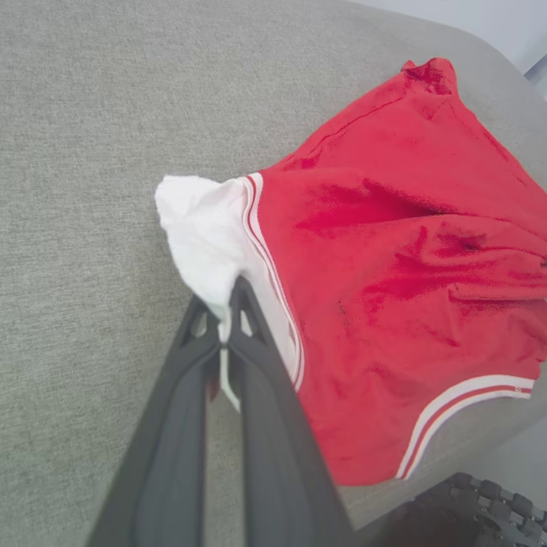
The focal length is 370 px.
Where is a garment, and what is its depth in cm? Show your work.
Position in the image: (412, 257)
Opposite edges: (318, 129), (503, 395)
Size in the image = √((503 - 318)² + (395 - 129)²) = 324 px
Real size ≈ 23.2 cm
Depth = focal length × real size / size in the image = 370 × 23.2 / 324 = 26.5 cm
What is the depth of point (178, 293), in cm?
20.0
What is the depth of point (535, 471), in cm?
62.5
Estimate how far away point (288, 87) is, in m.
0.306
